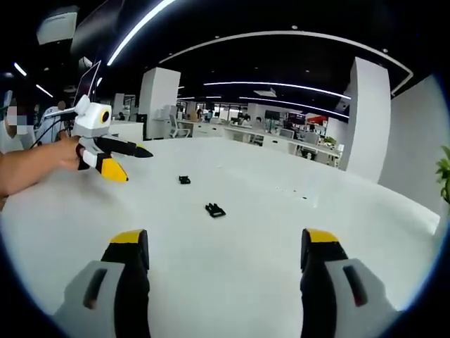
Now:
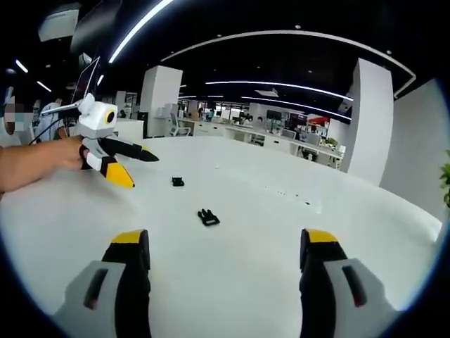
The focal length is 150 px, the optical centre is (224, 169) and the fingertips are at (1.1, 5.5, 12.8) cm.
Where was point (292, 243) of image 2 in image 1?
[291, 240]
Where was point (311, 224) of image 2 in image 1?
[311, 225]
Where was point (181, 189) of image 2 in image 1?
[187, 187]
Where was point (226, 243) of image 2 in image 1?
[226, 242]
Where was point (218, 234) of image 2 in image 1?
[219, 232]
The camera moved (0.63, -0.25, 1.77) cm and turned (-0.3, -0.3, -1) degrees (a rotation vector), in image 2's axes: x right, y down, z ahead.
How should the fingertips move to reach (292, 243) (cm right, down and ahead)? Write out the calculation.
Same point in image 1: (291, 240)
Lens distortion: too large to triangulate
Estimated depth ≈ 15.9 cm
Right of the camera ≈ 8.7 cm
Down from the camera ≈ 9.4 cm
From the fingertips = (right, down, depth) - fingertips = (8.7, 9.4, 15.9) - (1.1, 5.5, 12.8) = (7.6, 3.9, 3.1) cm
Between the fingers? no
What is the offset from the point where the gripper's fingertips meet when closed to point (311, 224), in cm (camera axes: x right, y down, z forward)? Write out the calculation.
Same point in image 1: (311, 225)
Lens distortion: too large to triangulate
Estimated depth ≈ 19.6 cm
Right of the camera ≈ 13.9 cm
Down from the camera ≈ 8.9 cm
From the fingertips = (right, down, depth) - fingertips = (13.9, 8.9, 19.6) - (1.1, 5.5, 12.8) = (12.8, 3.4, 6.8) cm
Between the fingers? no
